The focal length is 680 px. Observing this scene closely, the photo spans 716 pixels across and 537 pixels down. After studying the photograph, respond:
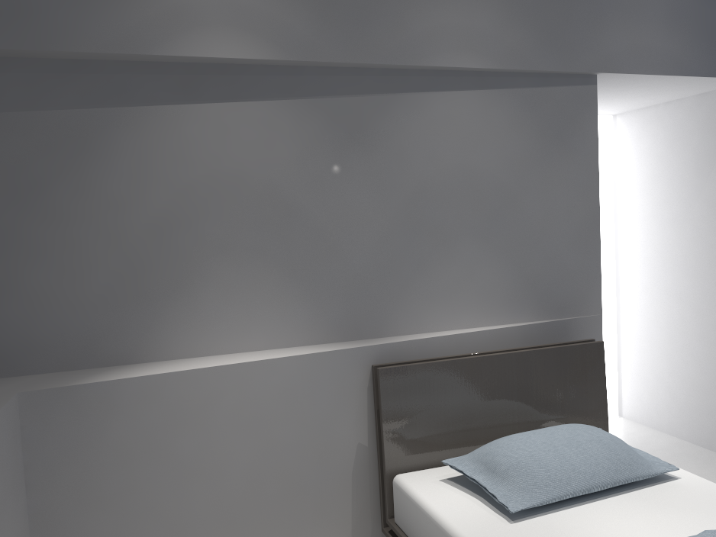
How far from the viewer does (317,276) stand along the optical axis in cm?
271

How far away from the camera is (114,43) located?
2344 millimetres

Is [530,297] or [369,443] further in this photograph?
[530,297]

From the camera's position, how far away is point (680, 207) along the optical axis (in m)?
3.89

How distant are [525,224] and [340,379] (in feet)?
3.59

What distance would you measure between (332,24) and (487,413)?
5.40 feet

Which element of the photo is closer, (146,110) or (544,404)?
(146,110)

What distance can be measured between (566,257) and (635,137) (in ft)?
5.22

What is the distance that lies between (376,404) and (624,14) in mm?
2074

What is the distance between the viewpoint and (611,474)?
2.26 meters

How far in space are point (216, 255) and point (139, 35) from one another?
818mm

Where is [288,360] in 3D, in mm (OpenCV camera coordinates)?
(-258, 340, 2503)

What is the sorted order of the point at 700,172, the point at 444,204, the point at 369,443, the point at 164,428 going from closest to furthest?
the point at 164,428, the point at 369,443, the point at 444,204, the point at 700,172

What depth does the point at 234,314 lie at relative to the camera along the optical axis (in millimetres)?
2611

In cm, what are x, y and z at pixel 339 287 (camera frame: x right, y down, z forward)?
(-8, 8, 274)

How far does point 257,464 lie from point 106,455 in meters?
0.53

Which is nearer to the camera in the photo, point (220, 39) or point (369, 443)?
point (220, 39)

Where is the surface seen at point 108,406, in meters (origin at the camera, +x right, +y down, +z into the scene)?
(-0.83, 0.46, 2.25)

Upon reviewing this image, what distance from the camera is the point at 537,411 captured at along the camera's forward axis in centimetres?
278

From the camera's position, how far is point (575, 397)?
2.84 metres

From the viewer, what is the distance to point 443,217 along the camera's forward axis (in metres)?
2.86

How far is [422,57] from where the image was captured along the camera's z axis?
2736 mm

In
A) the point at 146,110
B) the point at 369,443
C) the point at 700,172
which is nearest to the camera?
the point at 146,110
